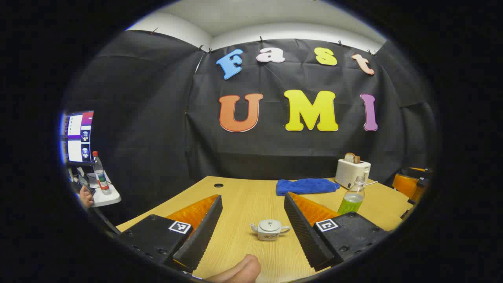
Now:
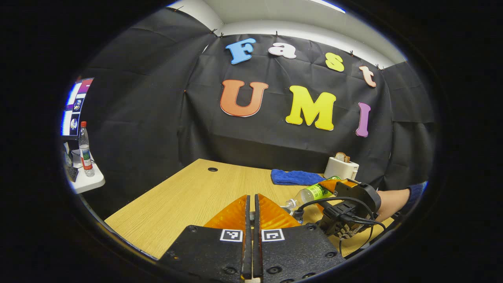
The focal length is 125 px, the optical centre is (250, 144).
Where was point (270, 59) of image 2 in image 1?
[260, 67]
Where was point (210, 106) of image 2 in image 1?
[210, 125]
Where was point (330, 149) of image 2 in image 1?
[338, 151]
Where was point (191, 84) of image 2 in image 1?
[190, 105]
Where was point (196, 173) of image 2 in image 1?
[202, 190]
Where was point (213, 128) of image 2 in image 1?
[217, 146]
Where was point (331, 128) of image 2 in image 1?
[335, 128]
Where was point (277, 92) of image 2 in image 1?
[273, 100]
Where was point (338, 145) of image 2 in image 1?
[347, 144]
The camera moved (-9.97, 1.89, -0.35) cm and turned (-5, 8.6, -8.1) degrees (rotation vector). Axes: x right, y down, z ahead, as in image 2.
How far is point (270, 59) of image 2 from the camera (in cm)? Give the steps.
Match in image 1: (260, 67)
Lens distortion: too large to triangulate
Depth by eye: about 79.0 cm
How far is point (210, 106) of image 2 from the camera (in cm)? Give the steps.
Match in image 1: (210, 125)
Lens distortion: too large to triangulate
Depth by eye: about 79.0 cm
